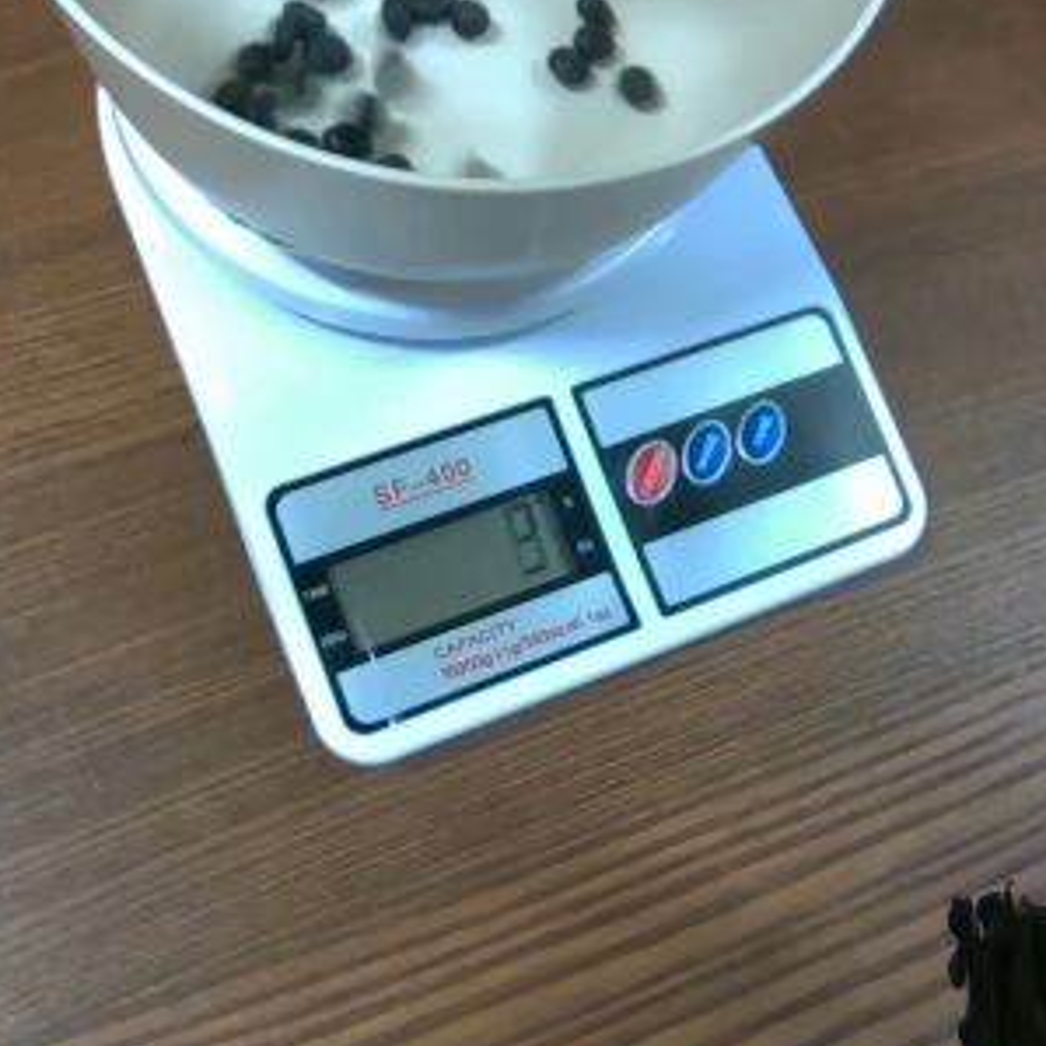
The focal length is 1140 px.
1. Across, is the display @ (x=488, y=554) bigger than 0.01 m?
yep
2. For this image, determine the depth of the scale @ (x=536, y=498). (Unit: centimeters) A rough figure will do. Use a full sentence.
The distance between the lens and the scale @ (x=536, y=498) is 25 cm.
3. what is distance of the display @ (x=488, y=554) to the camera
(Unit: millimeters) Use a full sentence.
The display @ (x=488, y=554) is at a depth of 248 mm.
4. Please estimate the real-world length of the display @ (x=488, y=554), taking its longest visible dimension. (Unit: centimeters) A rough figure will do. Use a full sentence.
The longest measurement of the display @ (x=488, y=554) is around 5 cm.
